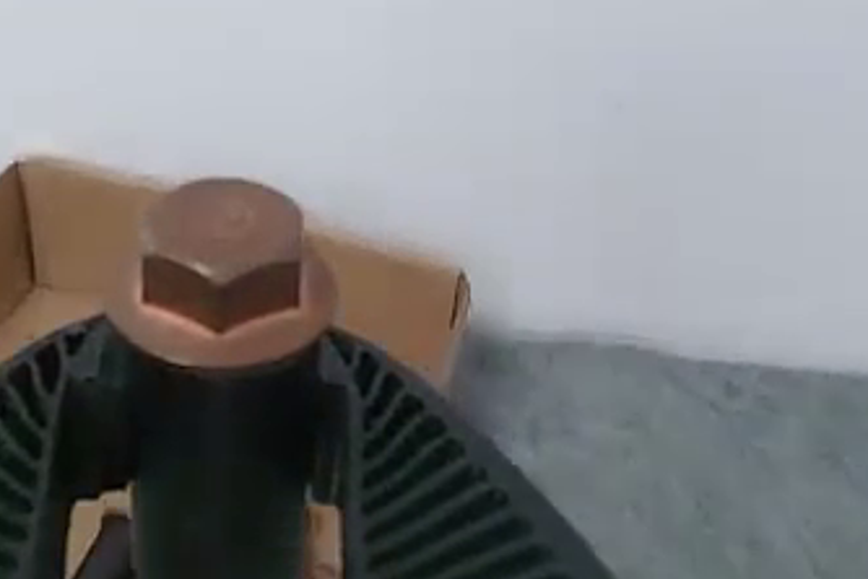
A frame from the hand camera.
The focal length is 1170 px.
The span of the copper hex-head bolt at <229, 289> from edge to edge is 20 millimeters.
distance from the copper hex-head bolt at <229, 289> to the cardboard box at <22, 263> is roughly 399 millimeters
